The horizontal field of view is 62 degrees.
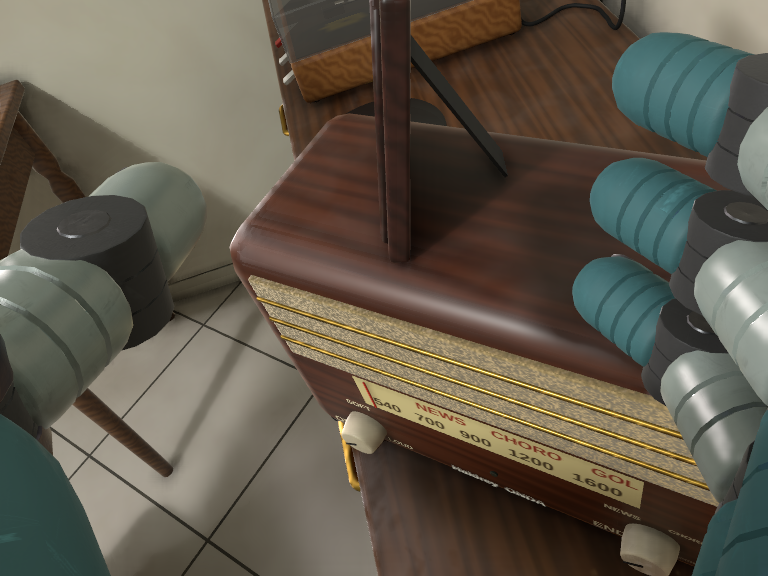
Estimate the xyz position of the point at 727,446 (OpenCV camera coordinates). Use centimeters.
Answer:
(8.4, 3.9, 15.8)

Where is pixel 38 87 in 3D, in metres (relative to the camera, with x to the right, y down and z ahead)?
(-0.747, -0.433, 1.385)

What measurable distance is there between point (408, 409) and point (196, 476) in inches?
47.81

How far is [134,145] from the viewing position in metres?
1.531

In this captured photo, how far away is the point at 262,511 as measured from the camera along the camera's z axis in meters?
1.420

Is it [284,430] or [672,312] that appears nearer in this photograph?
[672,312]

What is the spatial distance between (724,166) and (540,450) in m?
0.278

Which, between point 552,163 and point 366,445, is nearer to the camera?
point 552,163

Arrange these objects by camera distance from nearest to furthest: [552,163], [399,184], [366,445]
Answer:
[399,184] → [552,163] → [366,445]

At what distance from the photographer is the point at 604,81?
0.806 m

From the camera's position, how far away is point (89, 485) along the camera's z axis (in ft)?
5.162

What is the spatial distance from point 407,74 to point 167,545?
4.650 feet

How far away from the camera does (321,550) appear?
1.332 m

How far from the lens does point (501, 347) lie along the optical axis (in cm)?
33.0

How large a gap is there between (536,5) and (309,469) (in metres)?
1.051

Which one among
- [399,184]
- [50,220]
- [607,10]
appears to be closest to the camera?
[50,220]

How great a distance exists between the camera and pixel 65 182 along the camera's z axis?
4.843 feet

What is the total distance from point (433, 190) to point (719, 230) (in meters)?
0.243

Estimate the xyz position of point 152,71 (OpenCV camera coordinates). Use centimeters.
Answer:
(-51.0, -47.7, 141.3)

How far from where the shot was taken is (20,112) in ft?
4.646

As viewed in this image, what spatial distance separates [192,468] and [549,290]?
1.395 m

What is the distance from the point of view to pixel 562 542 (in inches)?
18.63

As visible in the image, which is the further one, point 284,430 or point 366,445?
point 284,430
